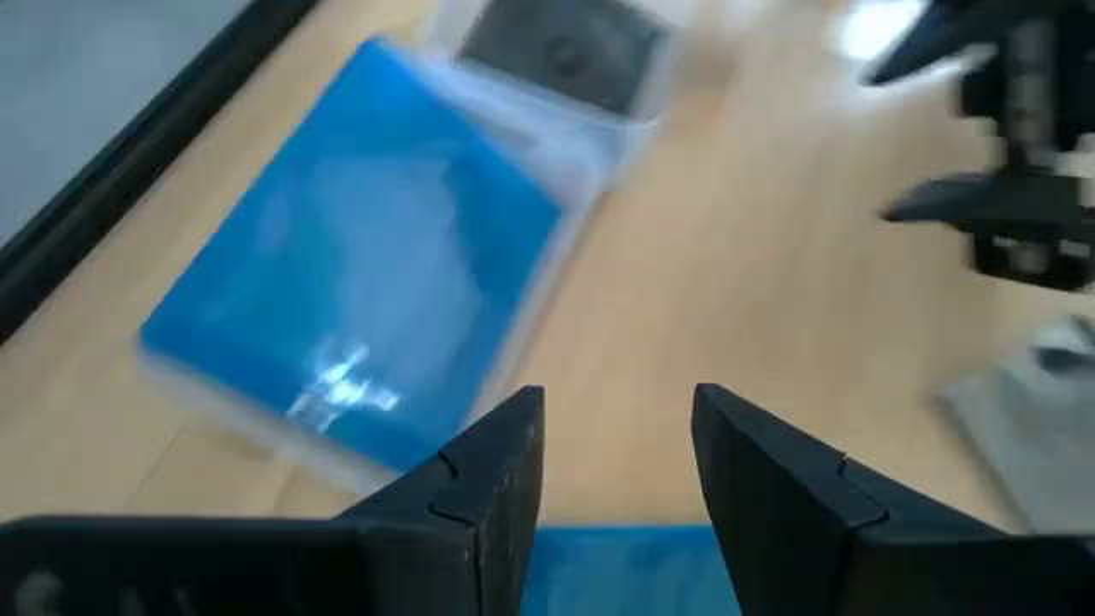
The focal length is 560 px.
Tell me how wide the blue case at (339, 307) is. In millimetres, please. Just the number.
134

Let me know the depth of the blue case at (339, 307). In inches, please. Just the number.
9.5

